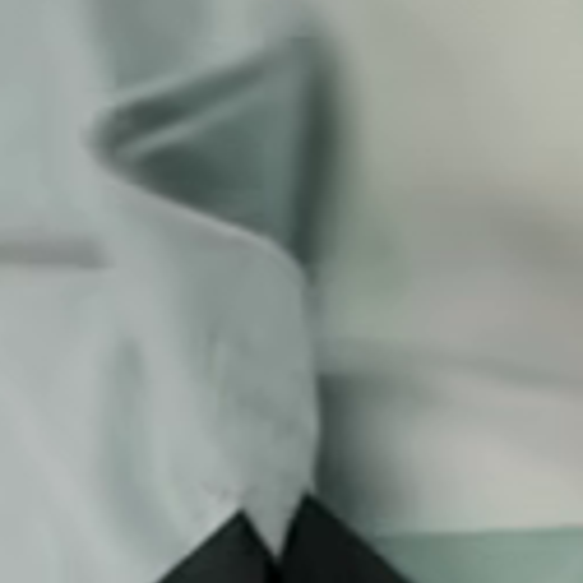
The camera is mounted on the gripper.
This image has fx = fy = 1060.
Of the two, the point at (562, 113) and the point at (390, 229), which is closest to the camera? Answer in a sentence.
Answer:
The point at (562, 113) is closer.
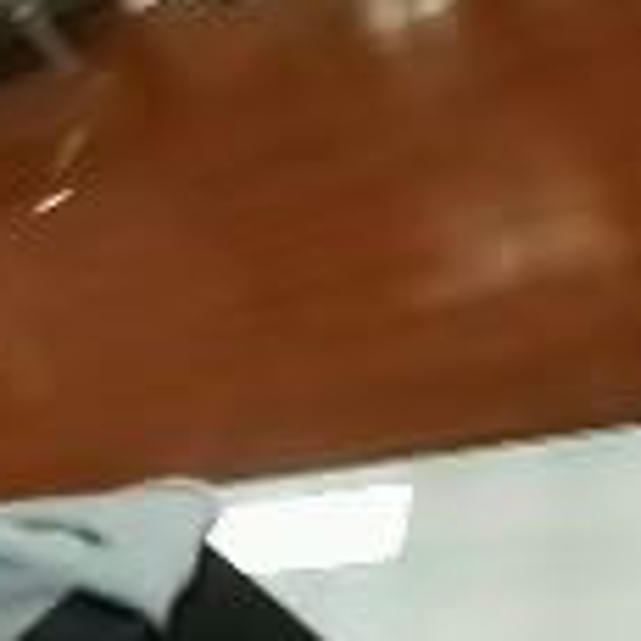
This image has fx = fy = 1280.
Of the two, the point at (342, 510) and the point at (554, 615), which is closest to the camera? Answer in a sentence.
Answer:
The point at (554, 615) is closer.
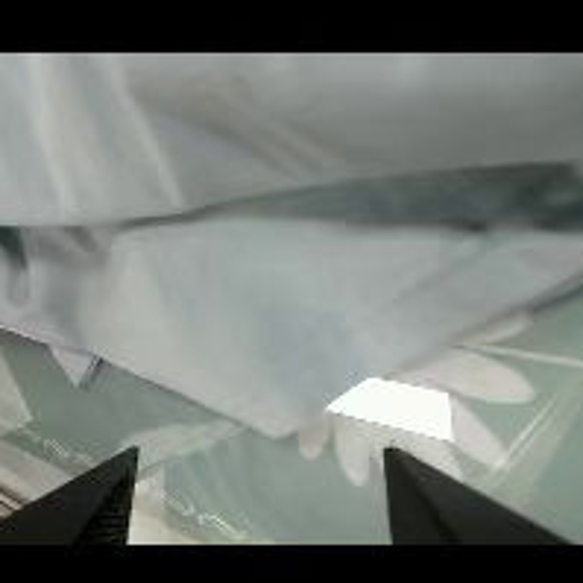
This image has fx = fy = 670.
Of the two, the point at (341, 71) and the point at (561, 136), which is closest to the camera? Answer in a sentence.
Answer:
The point at (561, 136) is closer.
